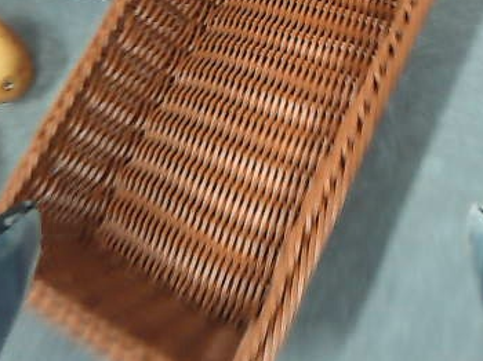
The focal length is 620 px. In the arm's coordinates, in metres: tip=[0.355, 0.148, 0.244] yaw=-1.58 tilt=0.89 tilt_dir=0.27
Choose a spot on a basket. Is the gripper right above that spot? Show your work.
Basket: at (242, 116)
Spot straight below the gripper: (404, 338)
Offset right in the picture ≈ -0.087 m
Offset up in the picture ≈ 0.132 m
Picture right, in the arm's axes = (cos(yaw), sin(yaw)) = (cos(-1.58), sin(-1.58)) = (-0.009, -1.000)
Picture up, in the arm's axes = (-sin(yaw), cos(yaw)) = (1.000, -0.009)
Move = offset right · picture right + offset up · picture up = -0.087 · (-0.009, -1.000) + 0.132 · (1.000, -0.009) = (0.133, 0.086) m
New position = tip + move = (0.355, 0.148) + (0.133, 0.086) = (0.488, 0.234) m
Length of the move = √(0.133² + 0.086²) = 0.158 m
Lined up (within 0.02 m)? 0.158 ≥ 0.02, so no
